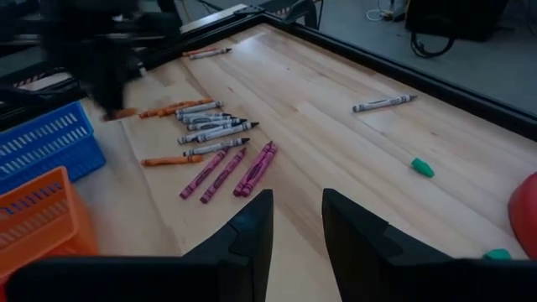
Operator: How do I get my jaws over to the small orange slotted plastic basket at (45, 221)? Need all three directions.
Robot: Left 27.7 cm, down 13.3 cm, forward 17.2 cm.
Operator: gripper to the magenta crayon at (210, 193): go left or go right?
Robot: Left.
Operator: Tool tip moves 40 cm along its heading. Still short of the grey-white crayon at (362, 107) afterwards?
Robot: No.
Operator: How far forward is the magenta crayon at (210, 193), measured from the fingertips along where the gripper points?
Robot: 18.5 cm.
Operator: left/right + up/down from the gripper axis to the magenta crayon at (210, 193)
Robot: Left 8.2 cm, down 10.1 cm.
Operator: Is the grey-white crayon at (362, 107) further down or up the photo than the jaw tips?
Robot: Up.
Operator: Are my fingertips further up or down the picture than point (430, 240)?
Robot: Up.
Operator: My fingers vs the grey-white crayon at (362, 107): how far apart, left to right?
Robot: Right 11.7 cm.
